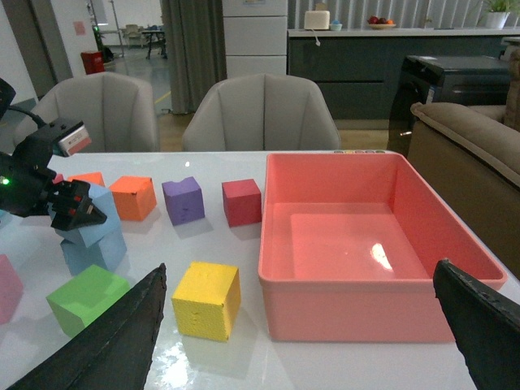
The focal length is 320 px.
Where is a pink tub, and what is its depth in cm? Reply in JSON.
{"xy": [358, 231], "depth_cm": 55.3}
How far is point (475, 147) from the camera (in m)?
1.203
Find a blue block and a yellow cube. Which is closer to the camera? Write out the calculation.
Blue block: pixel (107, 252), depth ≈ 46.0 cm
Yellow cube: pixel (206, 296), depth ≈ 35.1 cm
Comparison: 35.1 < 46.0
Closer to the camera: yellow cube
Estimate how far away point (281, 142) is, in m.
1.035
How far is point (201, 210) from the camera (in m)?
0.592
